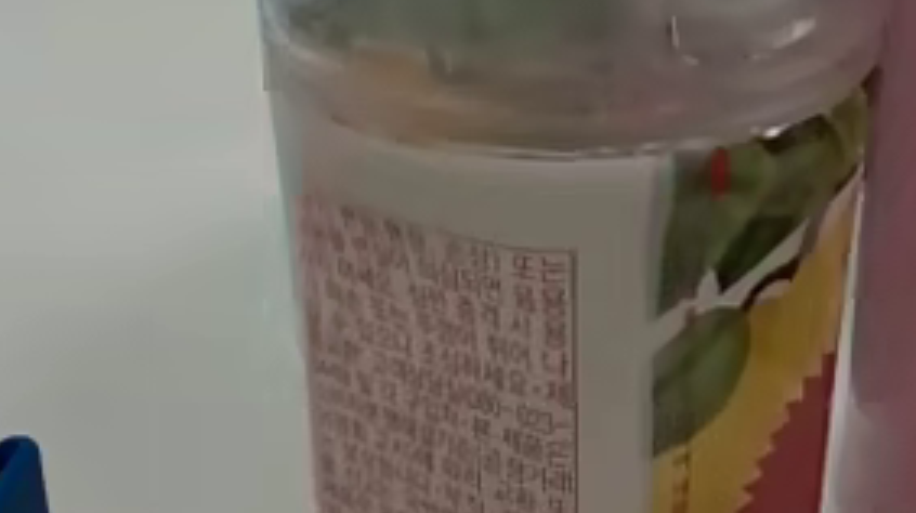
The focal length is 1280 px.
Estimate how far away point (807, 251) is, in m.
0.128
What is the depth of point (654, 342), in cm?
12.3
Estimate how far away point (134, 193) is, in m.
0.394
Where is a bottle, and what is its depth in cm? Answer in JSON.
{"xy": [573, 189], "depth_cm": 11.4}
